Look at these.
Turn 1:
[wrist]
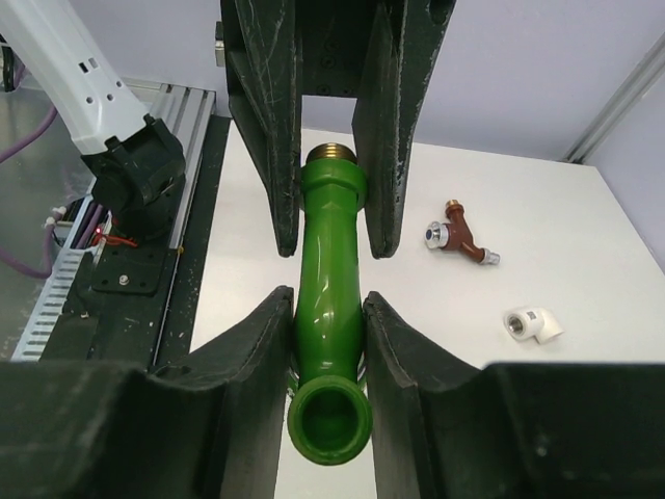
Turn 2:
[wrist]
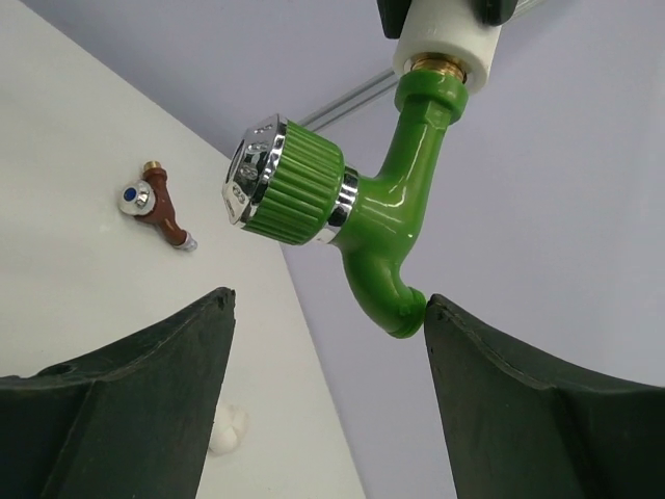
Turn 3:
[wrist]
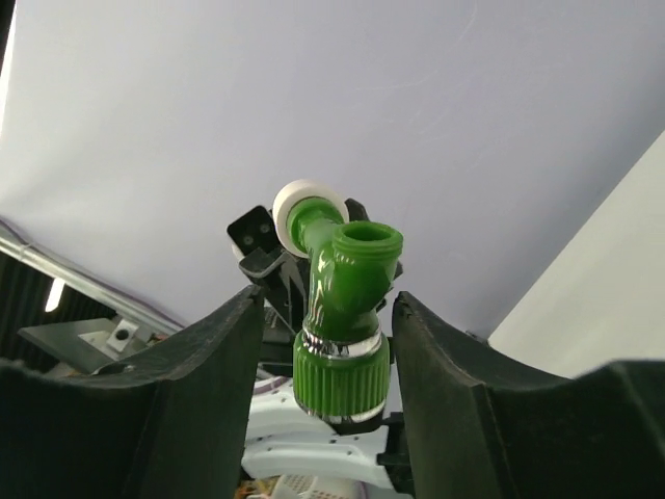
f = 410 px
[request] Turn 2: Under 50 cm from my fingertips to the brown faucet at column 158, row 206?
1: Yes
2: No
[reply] 1
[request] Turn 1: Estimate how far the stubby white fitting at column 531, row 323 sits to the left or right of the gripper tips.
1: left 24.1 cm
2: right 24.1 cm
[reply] 2
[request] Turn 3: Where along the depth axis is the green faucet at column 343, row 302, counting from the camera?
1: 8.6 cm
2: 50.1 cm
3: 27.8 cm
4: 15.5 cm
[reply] 4
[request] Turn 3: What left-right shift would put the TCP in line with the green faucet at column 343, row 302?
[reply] Right 0.6 cm.
